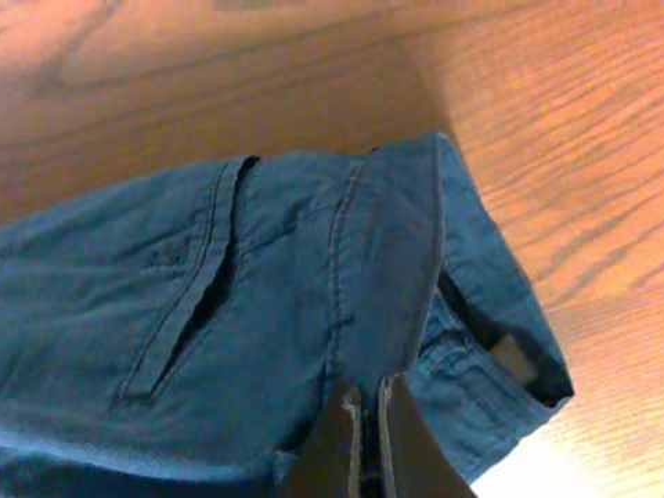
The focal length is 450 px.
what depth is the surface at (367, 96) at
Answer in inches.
11.2 inches
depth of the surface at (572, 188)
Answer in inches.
10.8 inches
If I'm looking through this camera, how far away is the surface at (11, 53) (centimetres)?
31.7 centimetres
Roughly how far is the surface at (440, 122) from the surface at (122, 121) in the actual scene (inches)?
8.4 inches
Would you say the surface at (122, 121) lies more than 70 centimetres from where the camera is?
no
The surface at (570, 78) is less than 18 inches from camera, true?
yes
